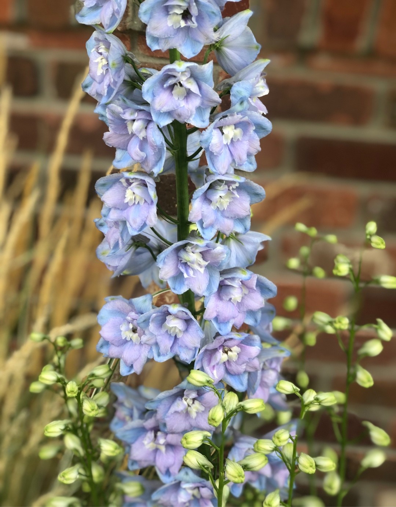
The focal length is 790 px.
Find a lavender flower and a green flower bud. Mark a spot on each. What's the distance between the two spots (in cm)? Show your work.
Lavender flower: pixel (124, 332), depth ≈ 60.5 cm
Green flower bud: pixel (194, 439), depth ≈ 56.7 cm
Gap across the image ≈ 9.0 cm
Depth gap = 60.5 - 56.7 = 3.8 cm
Total distance = √(gap across the image² + depth gap²) = √(9.0² + 3.8²) = 9.8 cm
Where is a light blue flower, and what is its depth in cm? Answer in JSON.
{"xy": [182, 93], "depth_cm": 53.2}
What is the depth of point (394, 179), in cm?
89.7
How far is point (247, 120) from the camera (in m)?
0.548
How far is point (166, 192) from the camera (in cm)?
70.3
